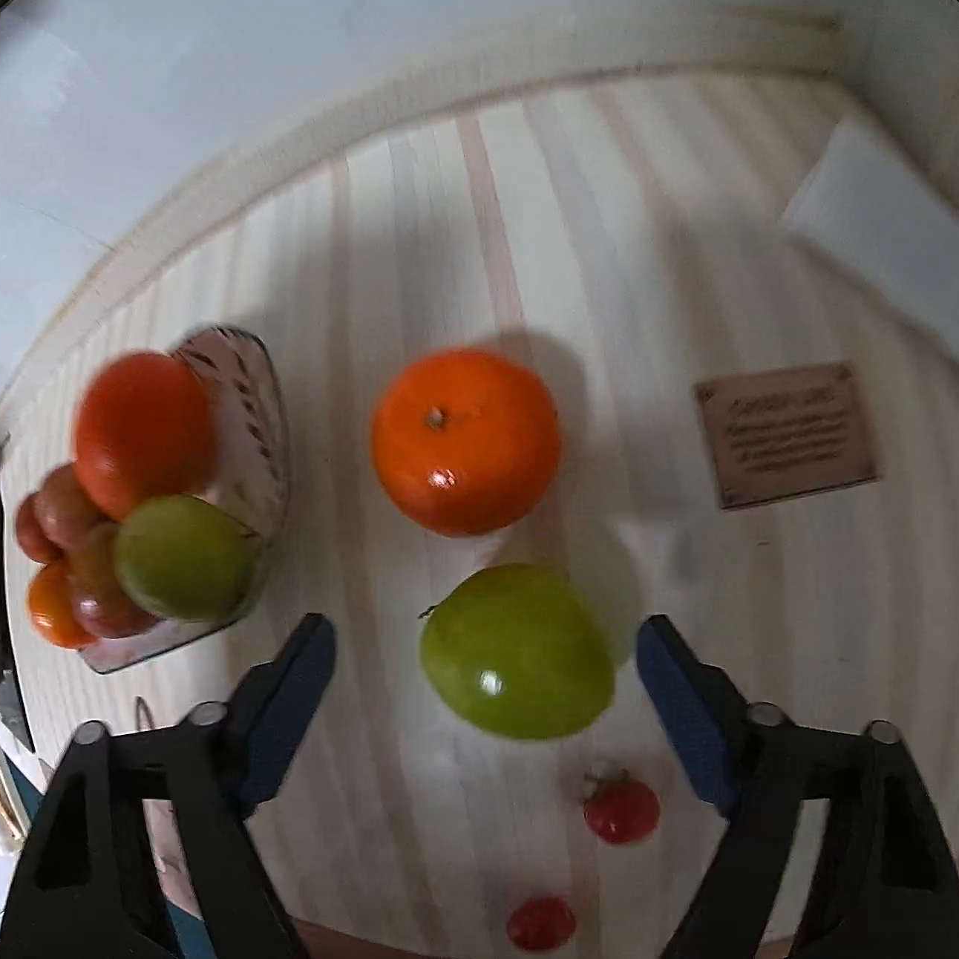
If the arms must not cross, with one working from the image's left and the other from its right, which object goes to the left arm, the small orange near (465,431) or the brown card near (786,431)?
the small orange
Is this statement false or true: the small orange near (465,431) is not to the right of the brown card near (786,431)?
true
